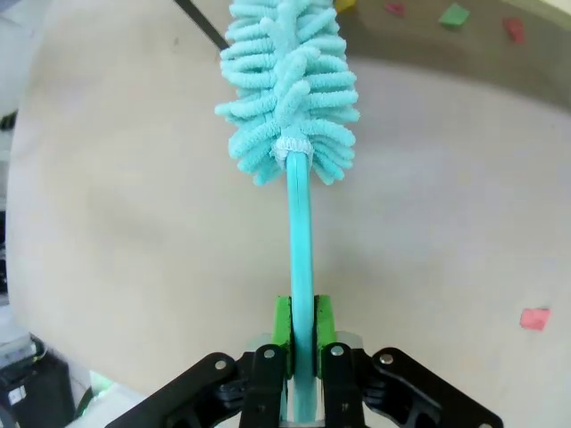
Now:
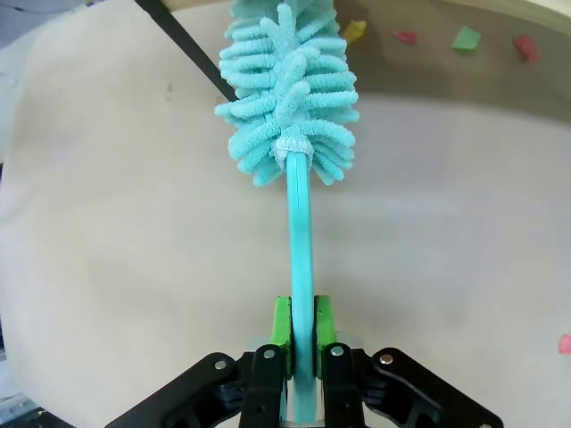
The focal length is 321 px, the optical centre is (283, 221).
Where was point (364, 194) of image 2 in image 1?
hidden
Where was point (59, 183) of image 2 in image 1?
[69, 125]
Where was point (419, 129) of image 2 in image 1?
[397, 93]
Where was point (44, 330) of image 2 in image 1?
[44, 261]
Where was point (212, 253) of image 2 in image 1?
[201, 190]
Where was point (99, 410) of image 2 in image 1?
[88, 338]
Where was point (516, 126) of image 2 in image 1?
[494, 99]
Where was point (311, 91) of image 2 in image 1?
moved
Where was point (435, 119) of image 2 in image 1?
[414, 84]
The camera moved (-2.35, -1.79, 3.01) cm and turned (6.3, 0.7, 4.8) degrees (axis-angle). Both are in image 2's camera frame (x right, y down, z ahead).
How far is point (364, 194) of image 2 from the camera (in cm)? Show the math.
Match in image 1: hidden, so can't triangulate
Depth by eye ≈ 25.6 cm
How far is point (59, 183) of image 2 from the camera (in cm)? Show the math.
Match in image 1: (69, 125)
Lens distortion: too large to triangulate
Depth by eye ≈ 32.1 cm
